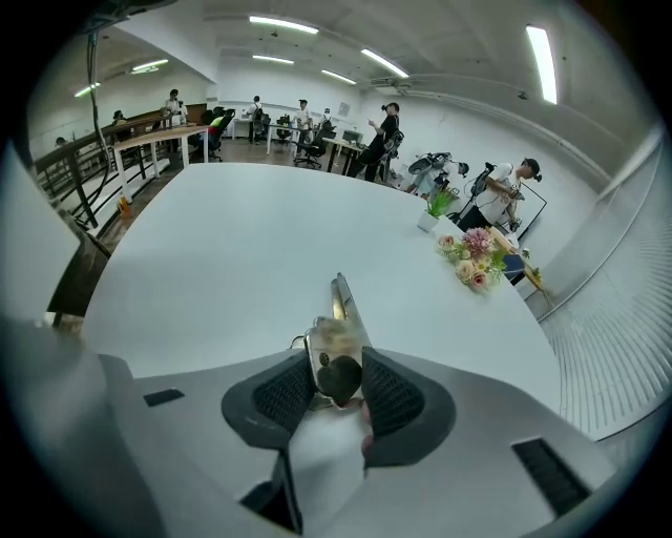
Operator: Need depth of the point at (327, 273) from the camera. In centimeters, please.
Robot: It's 19.3 cm away.
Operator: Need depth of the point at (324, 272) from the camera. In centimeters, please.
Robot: It's 19.3 cm away.
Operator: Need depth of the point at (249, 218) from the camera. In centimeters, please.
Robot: It's 21.8 cm away.
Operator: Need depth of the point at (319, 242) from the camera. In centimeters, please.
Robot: It's 22.9 cm away.
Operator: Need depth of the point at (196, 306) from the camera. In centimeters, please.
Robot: It's 11.4 cm away.
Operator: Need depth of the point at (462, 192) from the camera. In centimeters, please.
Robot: It's 280.7 cm away.
